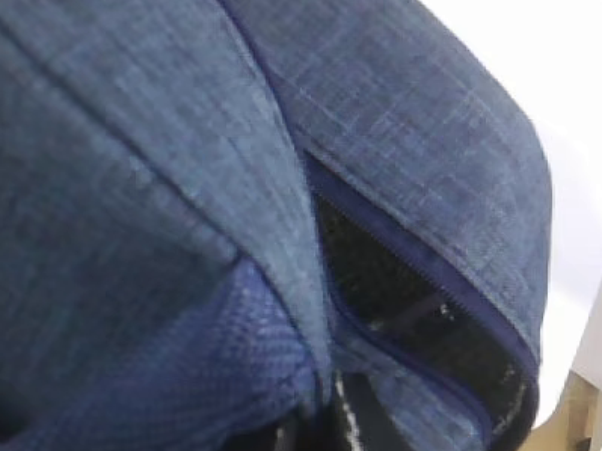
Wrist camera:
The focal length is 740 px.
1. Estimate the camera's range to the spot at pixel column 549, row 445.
1.256 m
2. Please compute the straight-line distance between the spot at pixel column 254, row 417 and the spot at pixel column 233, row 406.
0.003 m
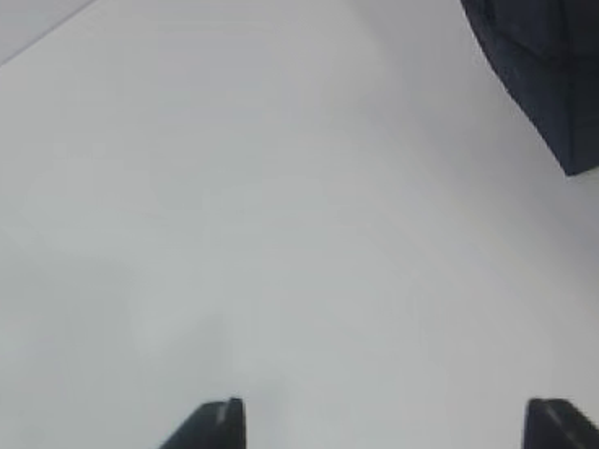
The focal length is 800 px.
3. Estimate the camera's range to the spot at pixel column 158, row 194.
0.553 m
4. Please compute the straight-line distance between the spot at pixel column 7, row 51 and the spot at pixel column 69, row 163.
0.133 m
